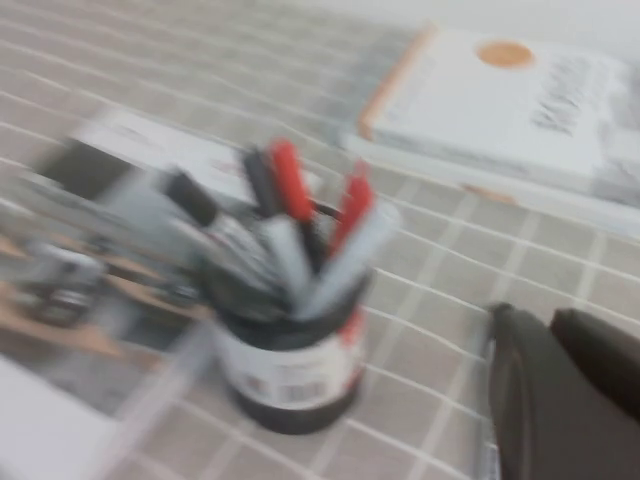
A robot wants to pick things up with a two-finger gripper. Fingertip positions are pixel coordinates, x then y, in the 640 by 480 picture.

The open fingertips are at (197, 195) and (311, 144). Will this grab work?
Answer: No

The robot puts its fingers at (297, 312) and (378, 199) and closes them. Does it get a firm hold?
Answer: Yes

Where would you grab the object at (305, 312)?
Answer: [[166, 254], [317, 189]]

